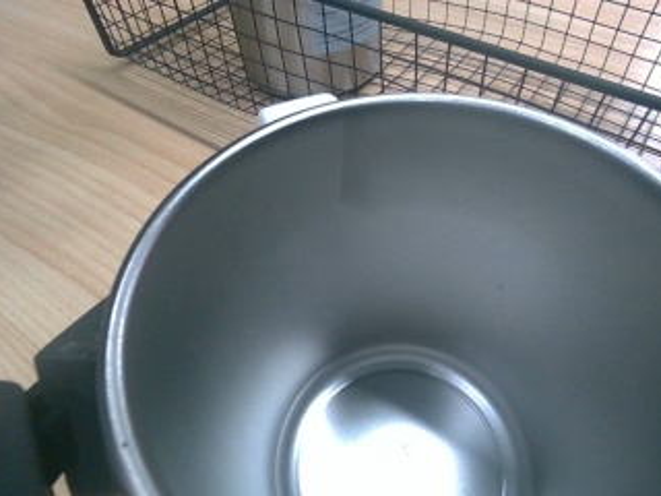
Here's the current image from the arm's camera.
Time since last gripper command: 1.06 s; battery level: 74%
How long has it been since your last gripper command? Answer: 1.06 s
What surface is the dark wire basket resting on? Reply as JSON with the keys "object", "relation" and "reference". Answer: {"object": "dark wire basket", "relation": "on", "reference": "wood-grain surface"}
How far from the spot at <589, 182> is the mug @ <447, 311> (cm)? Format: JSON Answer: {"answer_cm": 5.2}
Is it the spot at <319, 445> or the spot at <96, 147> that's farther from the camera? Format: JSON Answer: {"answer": "spot at <96, 147>"}
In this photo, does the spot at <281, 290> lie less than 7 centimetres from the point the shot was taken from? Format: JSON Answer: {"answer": false}
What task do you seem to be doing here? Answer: You seem to be handling an open metal container on a table.
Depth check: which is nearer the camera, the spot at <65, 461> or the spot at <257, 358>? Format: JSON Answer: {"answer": "spot at <65, 461>"}
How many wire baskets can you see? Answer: There is one wire basket in view.
